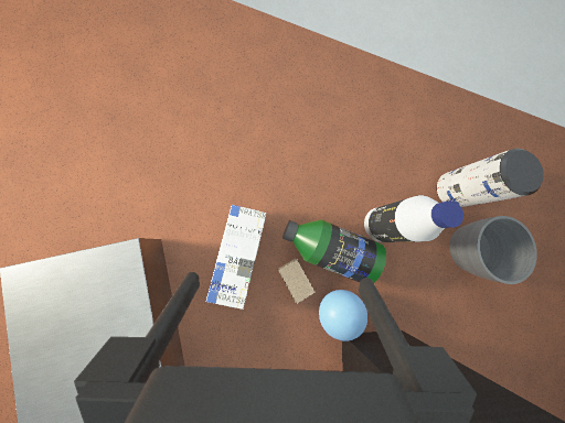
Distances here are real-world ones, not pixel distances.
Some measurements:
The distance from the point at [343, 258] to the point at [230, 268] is 0.154 meters.
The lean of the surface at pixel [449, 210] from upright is 90 deg.
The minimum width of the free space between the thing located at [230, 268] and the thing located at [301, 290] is 0.039 meters.
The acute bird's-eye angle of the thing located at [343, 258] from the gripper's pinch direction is 19 deg.
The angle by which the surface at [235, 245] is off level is 0 deg.
